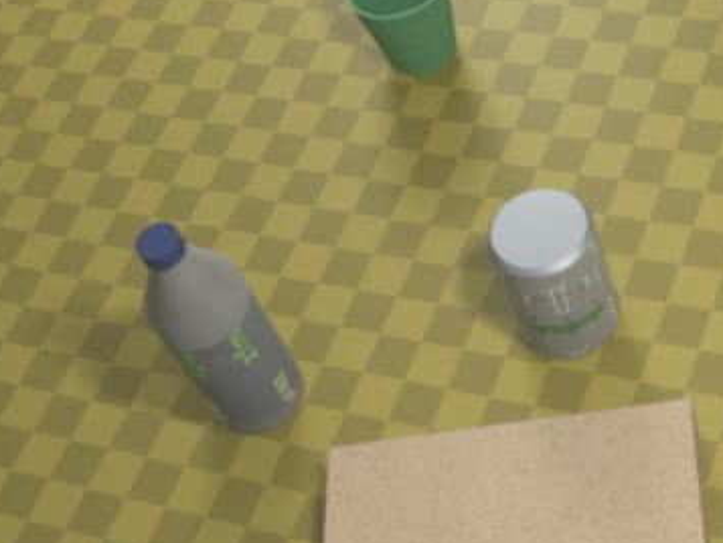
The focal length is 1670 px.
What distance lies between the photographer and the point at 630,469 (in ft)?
3.512

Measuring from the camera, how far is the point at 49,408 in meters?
1.293

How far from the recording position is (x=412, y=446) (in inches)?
44.53

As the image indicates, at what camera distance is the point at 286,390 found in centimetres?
120.4
